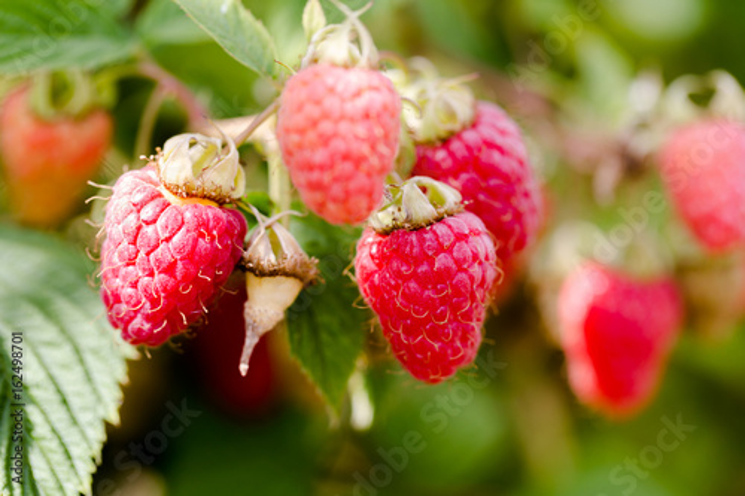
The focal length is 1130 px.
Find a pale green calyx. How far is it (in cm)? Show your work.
Location: (271, 279)
Edges: (245, 374), (286, 212)
Span in the image = sqrt((286 - 245)^2 + (374 - 212)^2) = 167 px
Actual span: about 2.1 cm
Distance from the camera = focal length * actual span / span in the image = 1130 * 2.1 / 167 = 14.2 cm
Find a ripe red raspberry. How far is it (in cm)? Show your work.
Location: (172, 237)
Edges: (133, 343), (207, 137)
Span in the image = sqrt((207 - 133)^2 + (343 - 137)^2) = 219 px
Actual span: about 2.7 cm
Distance from the camera = focal length * actual span / span in the image = 1130 * 2.7 / 219 = 13.9 cm
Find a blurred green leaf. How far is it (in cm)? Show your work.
Location: (327, 310)
Edges: (321, 219), (334, 407)
Span in the image = sqrt((334 - 321)^2 + (407 - 219)^2) = 188 px
Actual span: about 2.7 cm
Distance from the camera = focal length * actual span / span in the image = 1130 * 2.7 / 188 = 16.2 cm
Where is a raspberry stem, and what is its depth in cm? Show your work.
Location: (148, 122)
Edges: (137, 155), (158, 87)
Span in the image = sqrt((158 - 137)^2 + (155 - 87)^2) = 71 px
Actual span: about 1.1 cm
Distance from the camera = focal length * actual span / span in the image = 1130 * 1.1 / 71 = 17.5 cm
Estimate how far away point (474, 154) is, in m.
0.159
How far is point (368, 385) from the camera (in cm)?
18.5
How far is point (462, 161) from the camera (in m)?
0.158
